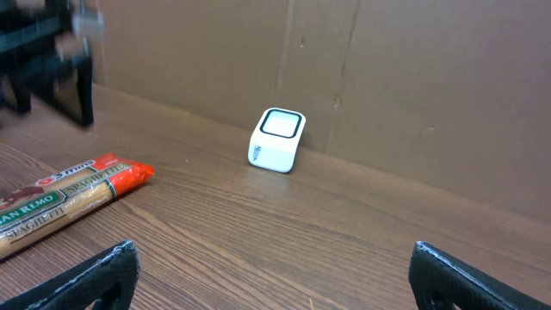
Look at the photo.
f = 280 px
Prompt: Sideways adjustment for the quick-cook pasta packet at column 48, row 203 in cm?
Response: 26.2 to the left

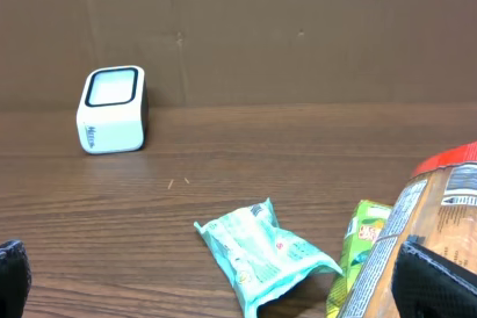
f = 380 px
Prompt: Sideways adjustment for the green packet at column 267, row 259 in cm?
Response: 4.4 to the right

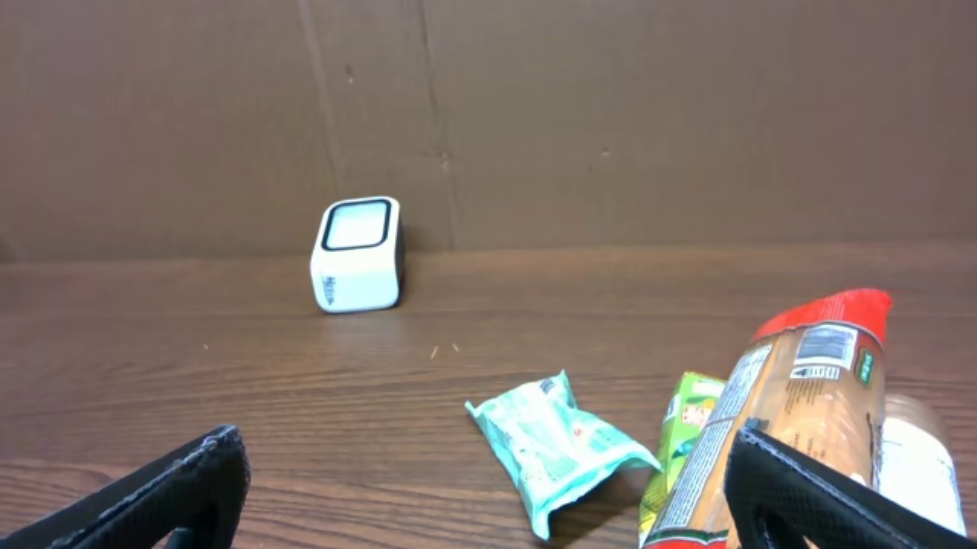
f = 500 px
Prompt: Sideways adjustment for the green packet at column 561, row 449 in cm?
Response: 4.4 to the right

